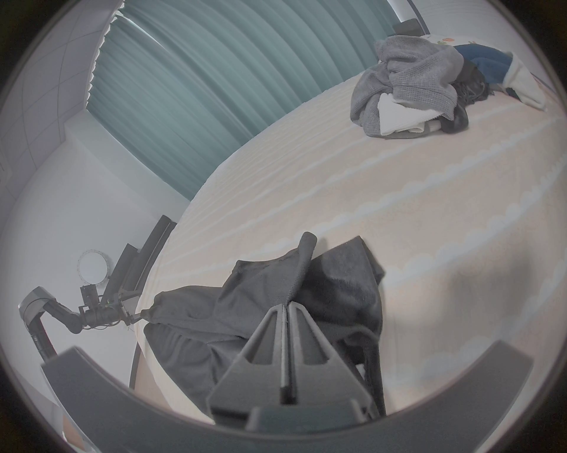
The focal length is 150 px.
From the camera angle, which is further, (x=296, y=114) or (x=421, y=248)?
(x=296, y=114)

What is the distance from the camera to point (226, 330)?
0.505ft

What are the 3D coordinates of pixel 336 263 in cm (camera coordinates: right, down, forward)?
(4.7, 3.2, 13.0)

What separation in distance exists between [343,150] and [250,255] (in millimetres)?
240

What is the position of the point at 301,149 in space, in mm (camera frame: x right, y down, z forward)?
(45, -191, 356)

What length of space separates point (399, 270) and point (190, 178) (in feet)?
8.05

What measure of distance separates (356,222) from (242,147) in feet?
4.03

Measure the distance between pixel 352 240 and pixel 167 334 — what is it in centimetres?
37.9

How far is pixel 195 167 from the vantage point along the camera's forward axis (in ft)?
5.84

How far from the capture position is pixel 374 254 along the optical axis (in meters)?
0.12

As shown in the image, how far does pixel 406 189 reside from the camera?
13.4 centimetres

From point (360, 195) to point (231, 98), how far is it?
156.2cm

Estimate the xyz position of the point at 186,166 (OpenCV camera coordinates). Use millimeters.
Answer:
(-1303, -817, 1773)

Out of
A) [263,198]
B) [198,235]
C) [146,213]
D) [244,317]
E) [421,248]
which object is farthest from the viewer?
[146,213]

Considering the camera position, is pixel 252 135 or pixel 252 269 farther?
pixel 252 135

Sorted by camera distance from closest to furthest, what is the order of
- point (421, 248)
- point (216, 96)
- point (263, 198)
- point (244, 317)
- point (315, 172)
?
point (421, 248) → point (244, 317) → point (315, 172) → point (263, 198) → point (216, 96)

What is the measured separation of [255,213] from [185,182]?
231.8 cm

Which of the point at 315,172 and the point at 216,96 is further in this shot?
the point at 216,96

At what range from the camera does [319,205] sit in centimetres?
20.4

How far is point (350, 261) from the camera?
123 millimetres

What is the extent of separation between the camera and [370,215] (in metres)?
0.15

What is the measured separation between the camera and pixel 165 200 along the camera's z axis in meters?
2.00

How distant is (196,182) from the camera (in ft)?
6.57
